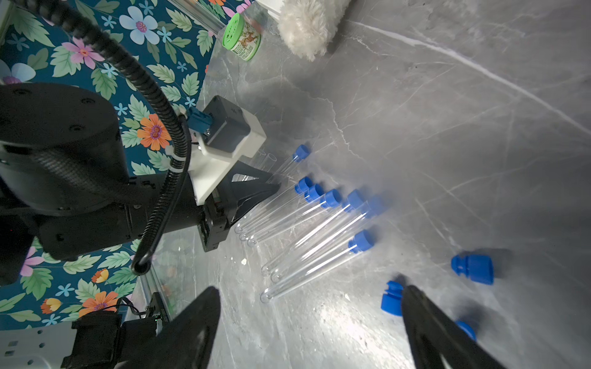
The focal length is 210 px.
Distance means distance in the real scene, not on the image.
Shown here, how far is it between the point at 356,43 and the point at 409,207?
19.4 centimetres

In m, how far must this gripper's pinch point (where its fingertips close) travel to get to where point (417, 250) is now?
0.106

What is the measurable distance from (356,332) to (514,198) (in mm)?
147

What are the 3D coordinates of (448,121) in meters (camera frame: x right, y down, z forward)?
(0.114, -0.043, 0.164)

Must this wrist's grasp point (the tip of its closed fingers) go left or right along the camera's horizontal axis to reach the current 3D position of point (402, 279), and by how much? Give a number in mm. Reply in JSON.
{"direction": "right", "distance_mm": 75}

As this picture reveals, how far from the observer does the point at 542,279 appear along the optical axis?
0.376 feet

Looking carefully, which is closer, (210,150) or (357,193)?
(210,150)

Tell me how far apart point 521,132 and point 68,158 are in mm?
273

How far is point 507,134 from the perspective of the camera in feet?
0.454

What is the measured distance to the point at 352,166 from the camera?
0.703 feet

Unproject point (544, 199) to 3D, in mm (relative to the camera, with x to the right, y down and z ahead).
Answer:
(140, 11, 121)

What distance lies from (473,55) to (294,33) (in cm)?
16.8

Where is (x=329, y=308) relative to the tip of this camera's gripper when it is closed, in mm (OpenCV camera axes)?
(23, 64, 101)

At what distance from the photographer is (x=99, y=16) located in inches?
20.88

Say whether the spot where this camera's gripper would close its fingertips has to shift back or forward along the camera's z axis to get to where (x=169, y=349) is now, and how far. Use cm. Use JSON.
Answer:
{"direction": "back", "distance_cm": 3.3}

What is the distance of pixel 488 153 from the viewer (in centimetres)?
14.3

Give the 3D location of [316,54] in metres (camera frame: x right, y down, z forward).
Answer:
(0.013, -0.140, 0.247)

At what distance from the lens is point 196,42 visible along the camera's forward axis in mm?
679

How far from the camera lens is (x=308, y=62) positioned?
1.004 feet

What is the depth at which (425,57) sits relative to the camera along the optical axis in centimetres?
18.9

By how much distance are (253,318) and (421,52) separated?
333 mm

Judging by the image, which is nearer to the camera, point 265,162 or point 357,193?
point 357,193

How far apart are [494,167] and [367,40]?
0.601 feet

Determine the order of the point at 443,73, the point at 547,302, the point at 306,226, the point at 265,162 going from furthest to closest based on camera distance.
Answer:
the point at 265,162
the point at 306,226
the point at 443,73
the point at 547,302

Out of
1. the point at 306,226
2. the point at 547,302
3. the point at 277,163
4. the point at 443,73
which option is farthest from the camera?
the point at 277,163

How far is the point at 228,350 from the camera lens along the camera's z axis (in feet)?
0.931
